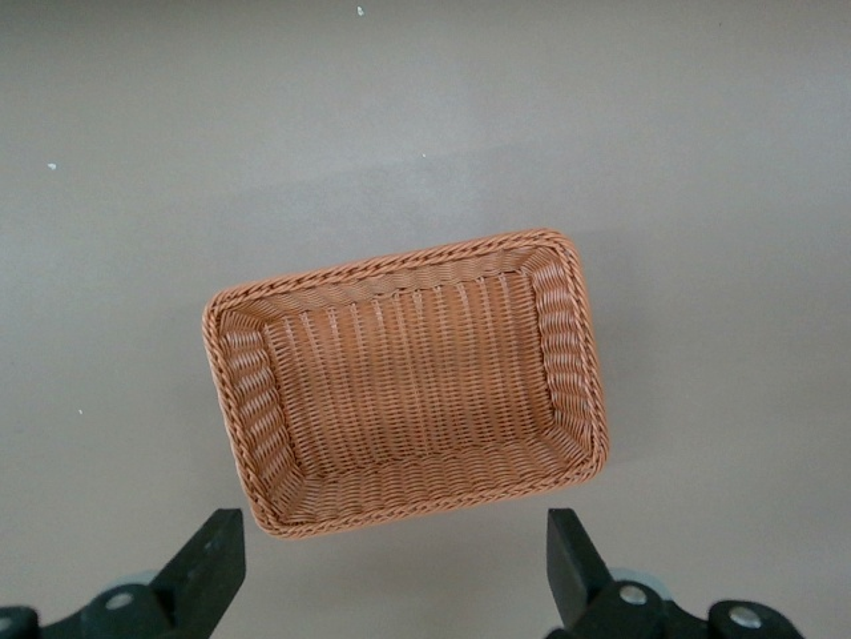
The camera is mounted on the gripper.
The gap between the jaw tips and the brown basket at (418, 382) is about 13 inches.
